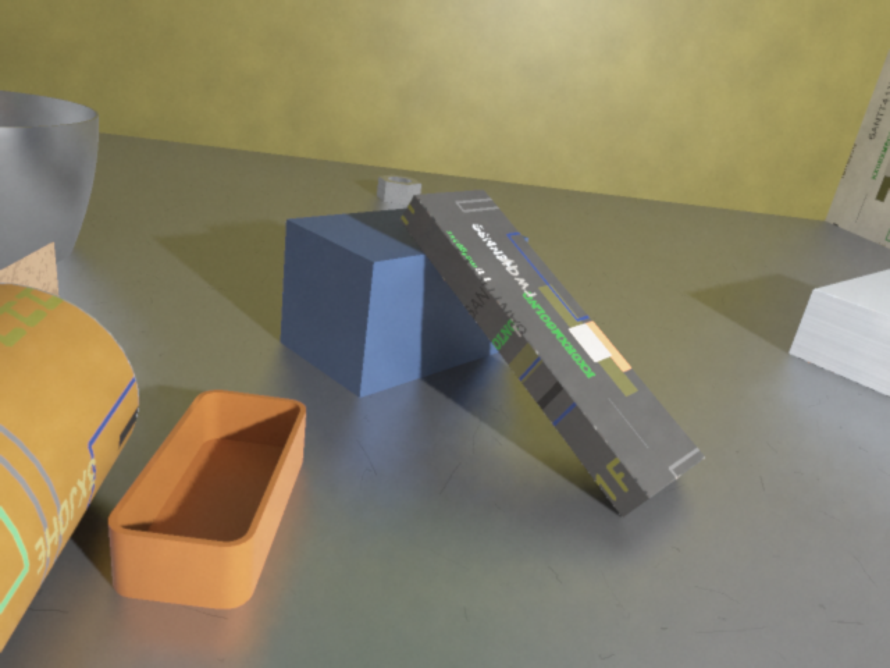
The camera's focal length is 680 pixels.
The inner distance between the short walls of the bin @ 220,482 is 8.0cm.
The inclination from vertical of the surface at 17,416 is 43 deg.
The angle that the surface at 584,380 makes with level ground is 28 deg.
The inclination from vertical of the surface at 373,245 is 90 deg.
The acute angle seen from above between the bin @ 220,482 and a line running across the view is 89 deg.
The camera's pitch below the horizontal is 24 deg.
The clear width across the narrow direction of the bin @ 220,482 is 3.8cm.
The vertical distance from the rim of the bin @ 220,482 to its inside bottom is 2.1cm.
